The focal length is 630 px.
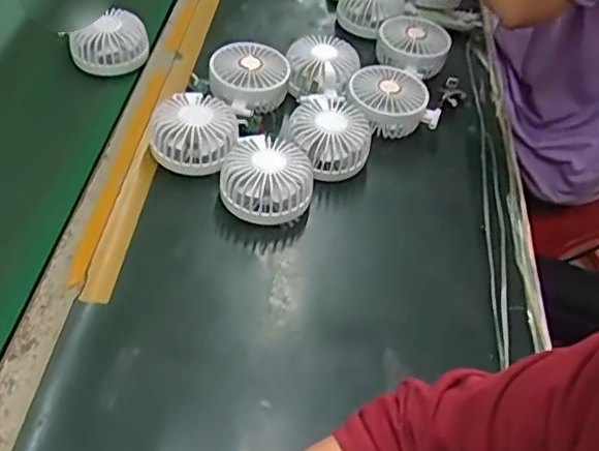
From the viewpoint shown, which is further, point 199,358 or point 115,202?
point 115,202

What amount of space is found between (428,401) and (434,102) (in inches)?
16.39

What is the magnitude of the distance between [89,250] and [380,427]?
30.0 cm

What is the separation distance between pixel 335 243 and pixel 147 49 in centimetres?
35.8

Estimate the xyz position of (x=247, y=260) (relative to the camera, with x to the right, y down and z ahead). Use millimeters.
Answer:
(-48, 32, 577)

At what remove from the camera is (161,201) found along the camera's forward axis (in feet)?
1.94

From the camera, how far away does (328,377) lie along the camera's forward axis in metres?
0.52

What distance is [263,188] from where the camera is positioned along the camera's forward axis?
0.58 meters

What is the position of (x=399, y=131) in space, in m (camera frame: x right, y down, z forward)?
(0.108, -0.101, 0.682)

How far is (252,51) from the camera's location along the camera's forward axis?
709 millimetres

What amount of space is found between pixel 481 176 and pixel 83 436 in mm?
459

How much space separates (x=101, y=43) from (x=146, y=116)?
4.66 inches

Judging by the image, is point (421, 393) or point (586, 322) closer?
point (421, 393)

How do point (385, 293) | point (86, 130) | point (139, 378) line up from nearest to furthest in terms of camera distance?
point (139, 378) < point (385, 293) < point (86, 130)

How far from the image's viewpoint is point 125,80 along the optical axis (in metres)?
0.75

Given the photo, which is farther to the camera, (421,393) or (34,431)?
(34,431)

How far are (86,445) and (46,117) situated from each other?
443 mm

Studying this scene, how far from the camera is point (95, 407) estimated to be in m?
0.47

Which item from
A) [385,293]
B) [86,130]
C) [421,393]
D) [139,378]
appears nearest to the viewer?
[421,393]

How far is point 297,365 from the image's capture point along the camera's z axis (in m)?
0.52

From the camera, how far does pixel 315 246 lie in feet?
1.89

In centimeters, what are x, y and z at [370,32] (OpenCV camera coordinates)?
(9.1, -24.6, 80.6)

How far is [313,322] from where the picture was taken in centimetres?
54.2
